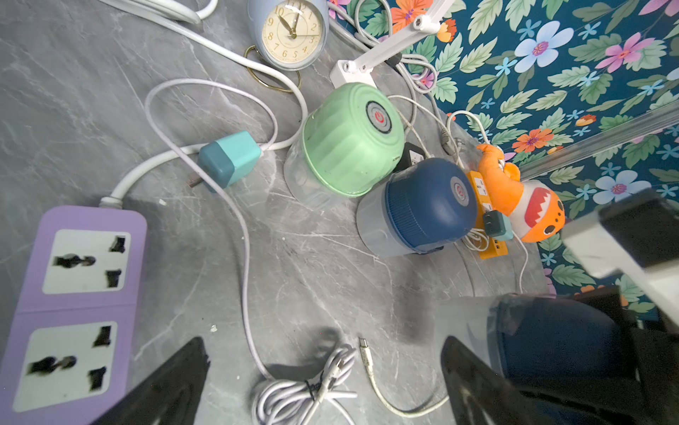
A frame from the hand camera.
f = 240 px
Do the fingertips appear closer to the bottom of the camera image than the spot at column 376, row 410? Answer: no
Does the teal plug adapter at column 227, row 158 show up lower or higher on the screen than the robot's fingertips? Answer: higher
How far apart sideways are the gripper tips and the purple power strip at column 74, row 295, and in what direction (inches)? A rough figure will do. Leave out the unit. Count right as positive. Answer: -5
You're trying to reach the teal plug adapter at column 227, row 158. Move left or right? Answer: left
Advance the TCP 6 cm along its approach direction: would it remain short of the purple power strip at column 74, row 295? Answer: no
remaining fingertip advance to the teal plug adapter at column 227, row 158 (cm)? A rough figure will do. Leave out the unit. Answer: 13
